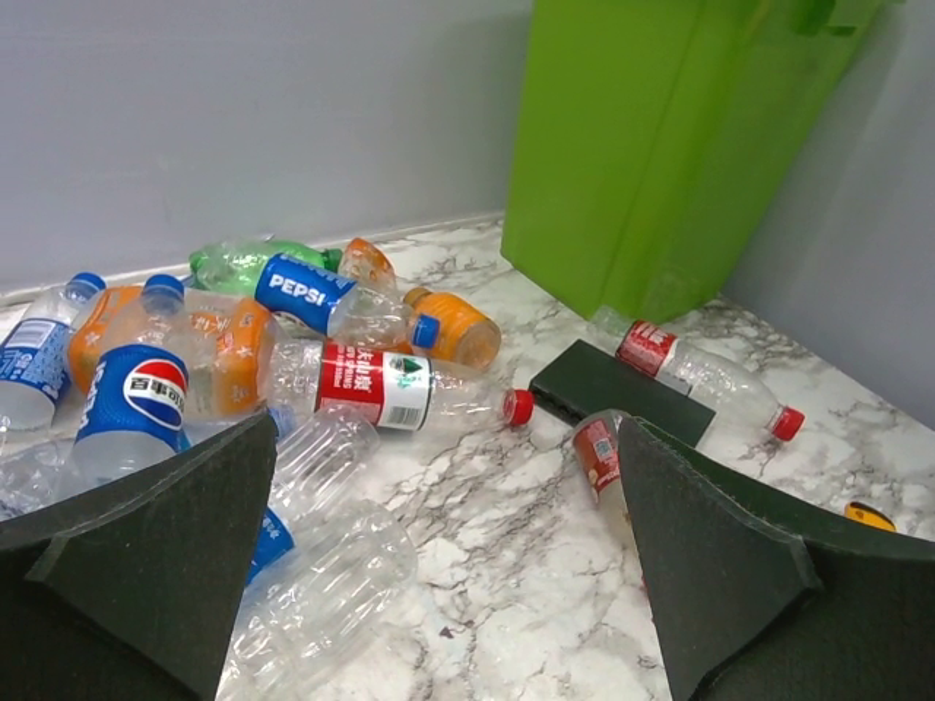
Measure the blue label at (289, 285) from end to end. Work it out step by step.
True span ≈ 7.5 cm
Endpoints: (261, 273), (334, 306)
Span in the image = √((334 - 261)² + (306 - 273)²) = 80 px
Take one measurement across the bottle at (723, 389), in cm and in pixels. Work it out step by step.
True span ≈ 22.6 cm
Endpoints: (597, 310), (794, 434)
Span in the image = √((794 - 597)² + (434 - 310)²) = 233 px
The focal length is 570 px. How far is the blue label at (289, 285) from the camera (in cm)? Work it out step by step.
Depth = focal length · true span / span in the image = 570 · 7.5 / 80 = 53.4 cm
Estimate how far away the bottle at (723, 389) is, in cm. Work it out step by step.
Depth = focal length · true span / span in the image = 570 · 22.6 / 233 = 55.3 cm
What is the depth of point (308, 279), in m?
0.525
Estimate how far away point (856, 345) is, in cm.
71.1
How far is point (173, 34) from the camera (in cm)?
54.0
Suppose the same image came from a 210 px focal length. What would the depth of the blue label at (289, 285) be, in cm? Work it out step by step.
Depth = focal length · true span / span in the image = 210 · 7.5 / 80 = 19.7 cm
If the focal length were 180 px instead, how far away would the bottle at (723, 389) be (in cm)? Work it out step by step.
Depth = focal length · true span / span in the image = 180 · 22.6 / 233 = 17.5 cm
